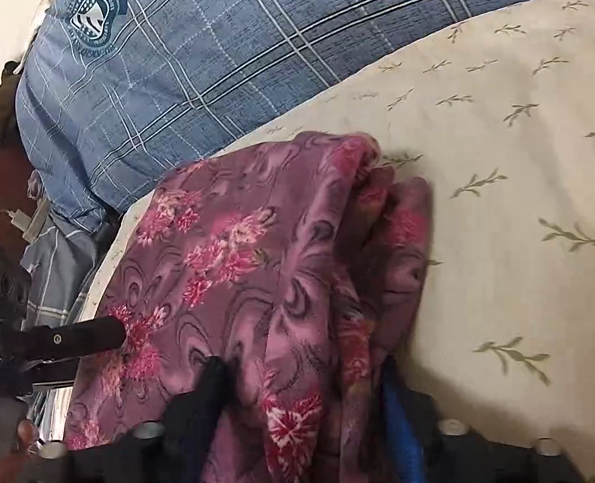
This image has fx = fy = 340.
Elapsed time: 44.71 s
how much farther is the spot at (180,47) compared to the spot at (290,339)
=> 26 centimetres
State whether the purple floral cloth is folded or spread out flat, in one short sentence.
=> The purple floral cloth is folded.
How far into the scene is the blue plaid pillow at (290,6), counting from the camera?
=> 29 centimetres
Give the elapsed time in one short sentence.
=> The elapsed time is 44.71 s.
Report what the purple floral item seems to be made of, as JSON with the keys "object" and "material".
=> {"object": "purple floral item", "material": "fabric"}
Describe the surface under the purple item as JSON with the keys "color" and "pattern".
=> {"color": "cream", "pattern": "small green leafy sprigs"}
